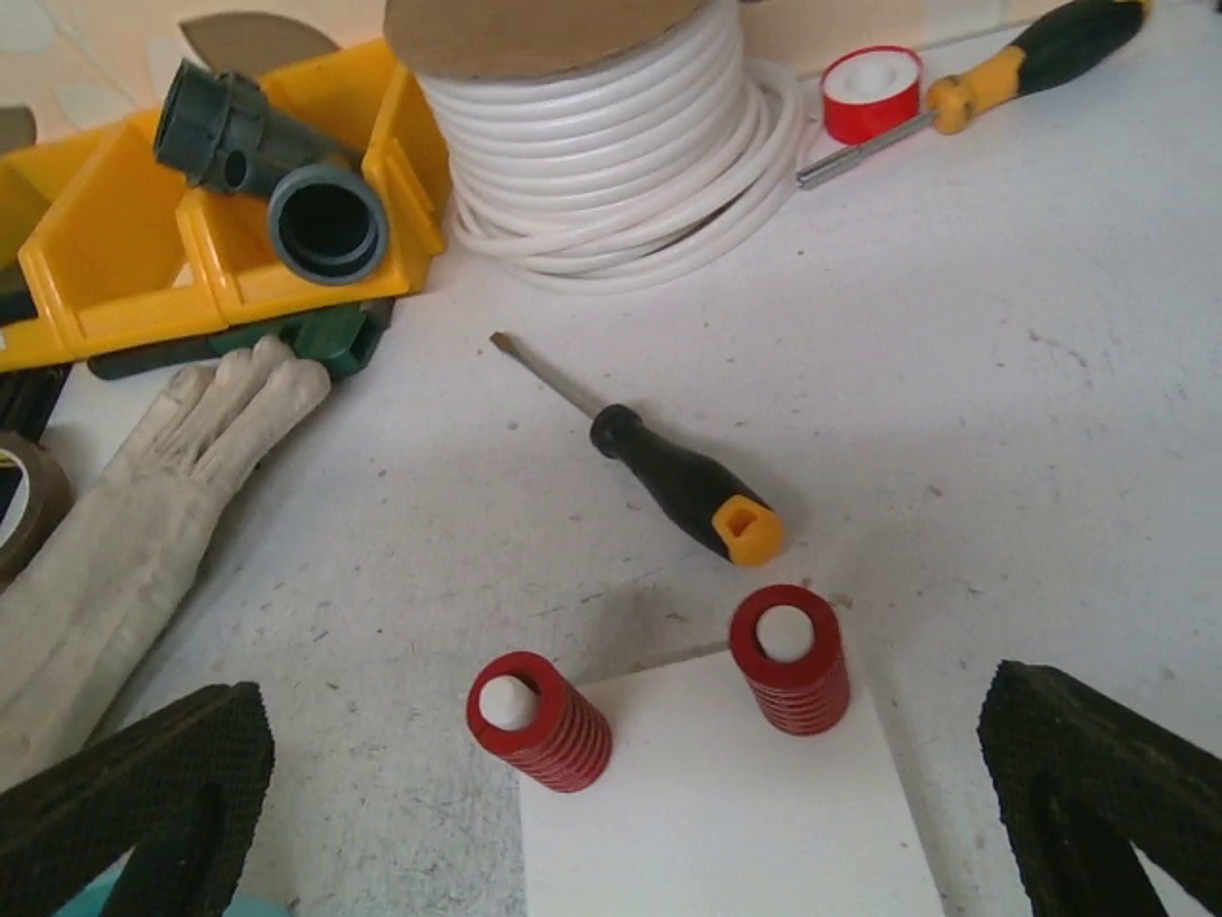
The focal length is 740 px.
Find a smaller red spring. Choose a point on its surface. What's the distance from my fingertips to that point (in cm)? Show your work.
Where the fingertips would meet: pixel (612, 711), depth: about 9.6 cm
Smaller red spring: pixel (562, 749), depth: about 21.1 cm
Ahead = object depth - fingertip depth = 21.1 - 9.6 = 11.5 cm
Right of the fingertips: about -1.3 cm
Down from the fingertips: about 5.1 cm
Distance = sqrt(ahead^2 + right^2 + down^2) = sqrt(11.5^2 + (-1.3)^2 + 5.1^2) = 12.6 cm
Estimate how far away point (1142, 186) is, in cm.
32.5
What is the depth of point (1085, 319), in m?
0.297
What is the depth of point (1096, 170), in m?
0.336
